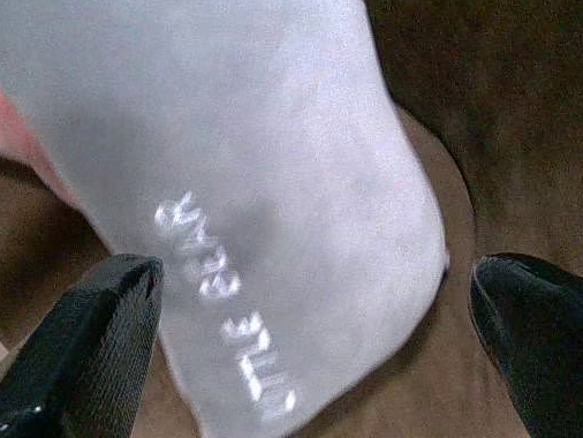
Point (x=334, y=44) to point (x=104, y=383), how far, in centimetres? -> Somewhere around 21.6 centimetres.
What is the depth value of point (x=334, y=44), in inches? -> Maybe 9.6 inches.
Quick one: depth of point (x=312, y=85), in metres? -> Around 0.238 metres.
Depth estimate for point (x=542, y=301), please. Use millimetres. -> It's roughly 80 millimetres from the lens.
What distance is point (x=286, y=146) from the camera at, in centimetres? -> About 23.4 centimetres from the camera.
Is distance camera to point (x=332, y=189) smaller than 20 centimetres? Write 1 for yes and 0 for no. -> 0
